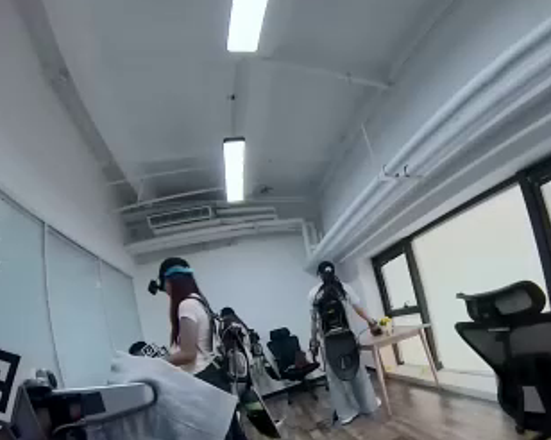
Is point (x=344, y=83) nearer to the camera than point (x=500, y=301), or the other way round? Answer in JSON. Answer: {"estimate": "point (x=500, y=301)"}
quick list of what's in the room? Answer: There are people wearing headgear and backpacks, office chairs, a wooden table, ceiling lights, pipes, an air vent, windows and glass panels.
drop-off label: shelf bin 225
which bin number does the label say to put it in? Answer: Bin 225
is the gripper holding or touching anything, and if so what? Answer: Can't tell for sure; whitish sheet-like material by it
Okay, the chair seen at (x=546, y=369) versus point (x=535, y=111): which one's closer to the camera? Answer in JSON. Answer: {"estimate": "chair seen at (x=546, y=369)"}
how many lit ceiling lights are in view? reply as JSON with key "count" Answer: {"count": 2}
How far is the chair seen at (x=546, y=369) from point (x=344, y=83) (metres)? Answer in JSON. Answer: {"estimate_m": 2.97}
